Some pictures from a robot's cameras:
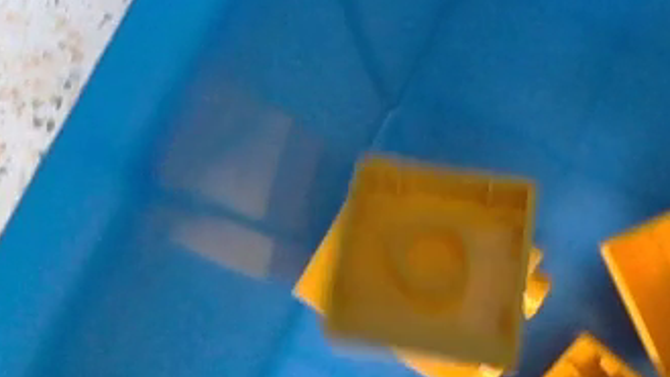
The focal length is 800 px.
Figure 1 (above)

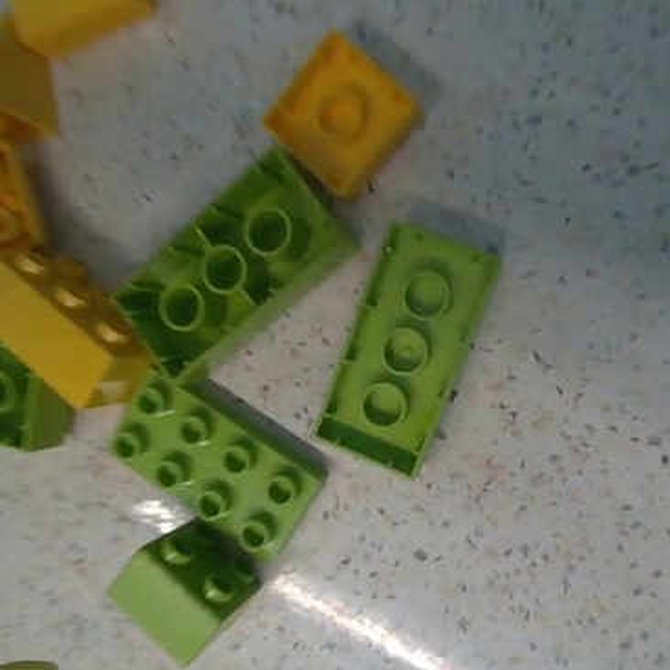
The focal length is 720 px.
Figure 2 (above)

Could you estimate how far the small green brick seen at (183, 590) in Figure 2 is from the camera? 7.8 inches
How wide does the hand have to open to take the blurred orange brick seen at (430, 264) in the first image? 1.5 inches
